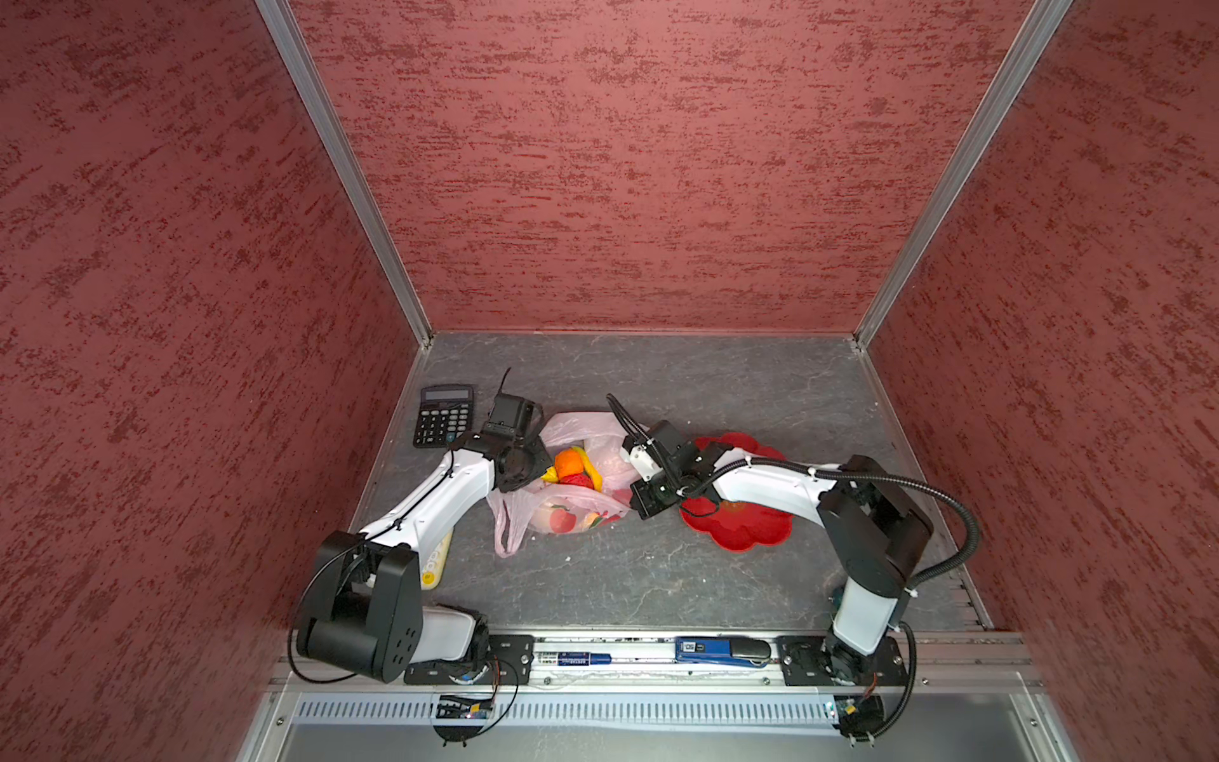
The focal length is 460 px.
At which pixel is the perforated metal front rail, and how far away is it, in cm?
(512, 709), 71.5 cm
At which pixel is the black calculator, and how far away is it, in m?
(446, 414), 1.042 m
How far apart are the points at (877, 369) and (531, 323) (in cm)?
93.6
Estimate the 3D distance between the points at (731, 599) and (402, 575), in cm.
60.5
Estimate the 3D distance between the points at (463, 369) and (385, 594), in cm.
79.4
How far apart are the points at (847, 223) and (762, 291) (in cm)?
23.8
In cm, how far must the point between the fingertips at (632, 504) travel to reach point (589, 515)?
8.6
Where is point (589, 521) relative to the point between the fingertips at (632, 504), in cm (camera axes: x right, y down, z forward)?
-8.3, 2.8, -1.2
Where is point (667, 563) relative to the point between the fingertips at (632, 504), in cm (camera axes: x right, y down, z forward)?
6.5, 10.1, -3.6
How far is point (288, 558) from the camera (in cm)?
77.1
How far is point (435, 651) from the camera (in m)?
0.572
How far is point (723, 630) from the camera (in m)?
0.794
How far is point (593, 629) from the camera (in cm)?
80.3
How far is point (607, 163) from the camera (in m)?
0.903
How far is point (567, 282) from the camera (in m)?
1.141
